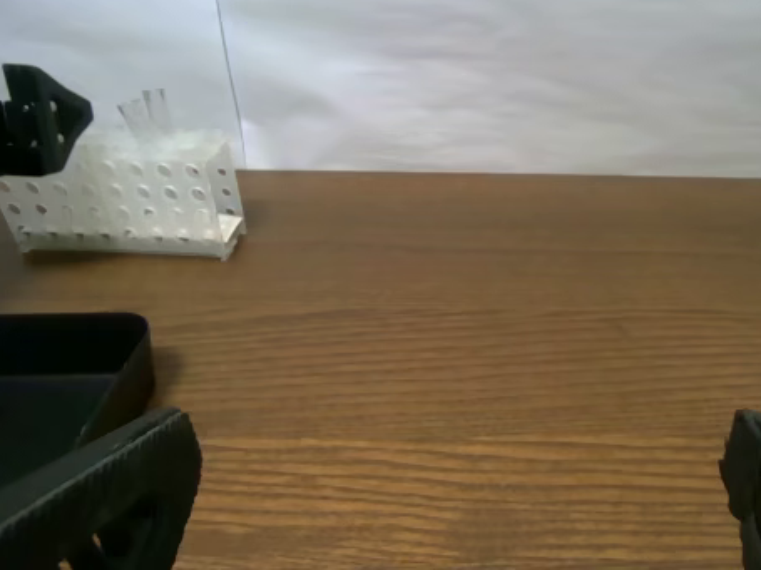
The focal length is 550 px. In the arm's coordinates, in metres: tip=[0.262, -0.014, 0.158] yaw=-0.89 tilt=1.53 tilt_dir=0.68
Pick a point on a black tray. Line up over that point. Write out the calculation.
Black tray: pixel (39, 378)
Spot straight below the gripper: below the image
Gap right in the image ≈ -0.260 m
Gap up in the image ≈ 0.183 m
Image right, in the arm's axes = (cos(yaw), sin(yaw)) = (cos(-0.89), sin(-0.89)) = (0.629, -0.777)
Image up, in the arm's axes = (-sin(yaw), cos(yaw)) = (0.777, 0.629)
Move = gap right × image right + gap up × image up = -0.260 × (0.629, -0.777) + 0.183 × (0.777, 0.629) = (-0.021, 0.317) m
New position = tip + move = (0.262, -0.014) + (-0.021, 0.317) = (0.241, 0.303) m
Length of the move = √((-0.021)² + 0.317²) = 0.318 m
Lined up already (within 0.02 m)? 0.318 ≥ 0.02, so no
